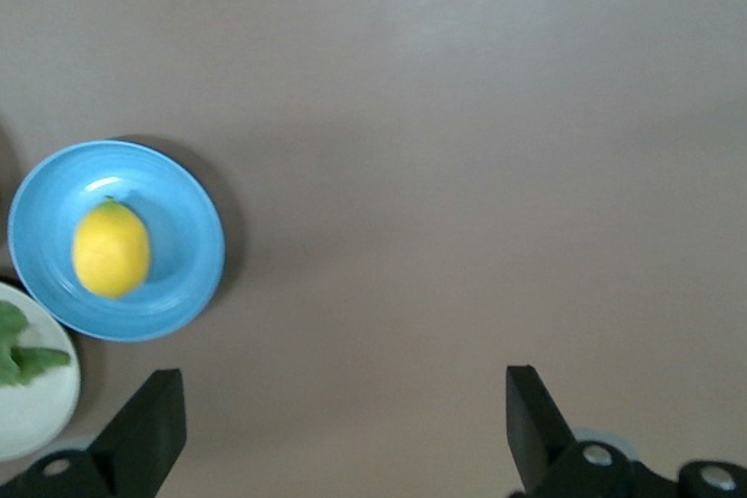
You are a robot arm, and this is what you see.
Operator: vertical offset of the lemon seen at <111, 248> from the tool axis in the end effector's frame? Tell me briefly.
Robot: It's 3.8 cm down.
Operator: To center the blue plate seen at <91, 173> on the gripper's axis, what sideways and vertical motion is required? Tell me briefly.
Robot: You'd go 26.3 cm to the left and 2.1 cm up.
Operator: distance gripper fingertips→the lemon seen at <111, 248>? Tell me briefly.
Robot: 38.2 cm.
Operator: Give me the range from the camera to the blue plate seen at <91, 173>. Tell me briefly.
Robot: It's about 51.7 cm away.
